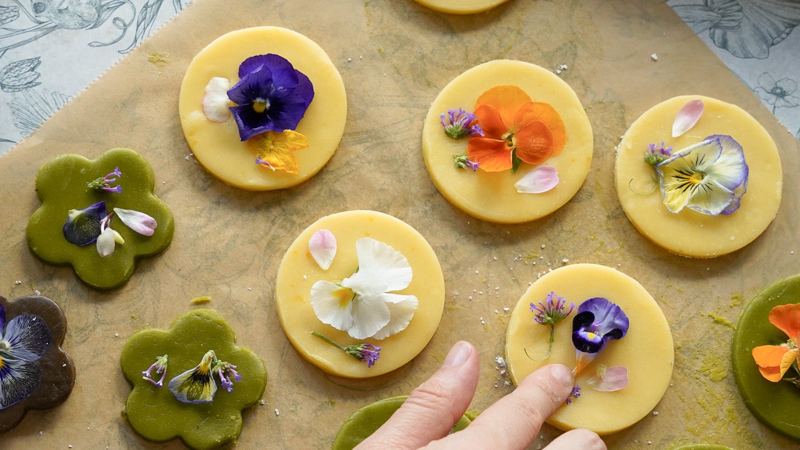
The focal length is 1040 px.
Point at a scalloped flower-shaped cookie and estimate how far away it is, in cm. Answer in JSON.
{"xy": [98, 216], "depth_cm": 38.7}
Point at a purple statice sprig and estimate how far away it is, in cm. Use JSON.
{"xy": [354, 350], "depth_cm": 37.5}
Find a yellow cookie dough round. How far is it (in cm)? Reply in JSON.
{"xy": [226, 135], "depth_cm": 39.1}
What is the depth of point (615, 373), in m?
0.375
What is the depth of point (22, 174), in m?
0.392
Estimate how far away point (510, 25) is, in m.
0.401
